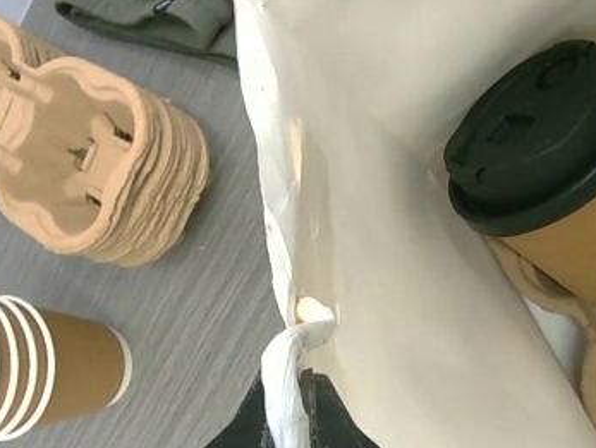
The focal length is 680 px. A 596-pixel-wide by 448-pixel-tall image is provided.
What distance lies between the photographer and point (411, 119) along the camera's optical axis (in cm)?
25.3

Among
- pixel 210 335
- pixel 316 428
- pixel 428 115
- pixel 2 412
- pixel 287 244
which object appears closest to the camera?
pixel 316 428

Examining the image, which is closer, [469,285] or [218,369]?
[469,285]

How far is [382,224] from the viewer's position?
22.3 centimetres

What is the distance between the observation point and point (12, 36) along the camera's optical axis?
427mm

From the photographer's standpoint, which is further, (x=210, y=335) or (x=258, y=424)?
(x=210, y=335)

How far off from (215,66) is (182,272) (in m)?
0.146

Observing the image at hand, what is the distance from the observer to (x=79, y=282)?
50.8 centimetres

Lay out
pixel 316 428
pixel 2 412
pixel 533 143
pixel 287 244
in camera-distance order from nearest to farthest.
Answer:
pixel 316 428 → pixel 287 244 → pixel 533 143 → pixel 2 412

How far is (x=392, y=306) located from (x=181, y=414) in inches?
11.15

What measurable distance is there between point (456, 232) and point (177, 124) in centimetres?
19.4

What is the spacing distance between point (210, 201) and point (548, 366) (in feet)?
0.841

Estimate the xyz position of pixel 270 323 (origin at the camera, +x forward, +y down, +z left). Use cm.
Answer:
(43.3, 6.5, 1.8)

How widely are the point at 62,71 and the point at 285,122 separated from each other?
0.297 m

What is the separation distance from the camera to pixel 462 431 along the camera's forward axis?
0.706 ft

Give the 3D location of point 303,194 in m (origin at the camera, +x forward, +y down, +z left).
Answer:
(0.152, -0.006, -0.001)

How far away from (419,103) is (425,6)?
45mm

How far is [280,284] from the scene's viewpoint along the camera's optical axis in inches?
5.32

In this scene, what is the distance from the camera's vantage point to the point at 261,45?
0.150 meters

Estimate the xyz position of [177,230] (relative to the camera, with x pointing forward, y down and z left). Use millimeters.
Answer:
(425, 5, 75)

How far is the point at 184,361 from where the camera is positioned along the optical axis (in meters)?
0.456

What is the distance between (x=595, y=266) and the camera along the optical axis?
0.890ft

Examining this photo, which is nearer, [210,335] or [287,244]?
[287,244]
